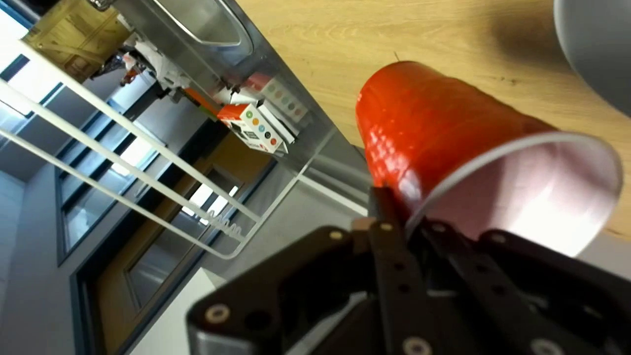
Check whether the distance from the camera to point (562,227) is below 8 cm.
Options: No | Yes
No
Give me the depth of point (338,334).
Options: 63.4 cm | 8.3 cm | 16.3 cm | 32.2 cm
8.3 cm
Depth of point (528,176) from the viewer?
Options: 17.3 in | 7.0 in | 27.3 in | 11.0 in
7.0 in
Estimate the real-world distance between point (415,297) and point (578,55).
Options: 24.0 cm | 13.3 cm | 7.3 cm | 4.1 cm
24.0 cm
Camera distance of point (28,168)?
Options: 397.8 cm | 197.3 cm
397.8 cm
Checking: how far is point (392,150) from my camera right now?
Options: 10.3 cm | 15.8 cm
15.8 cm
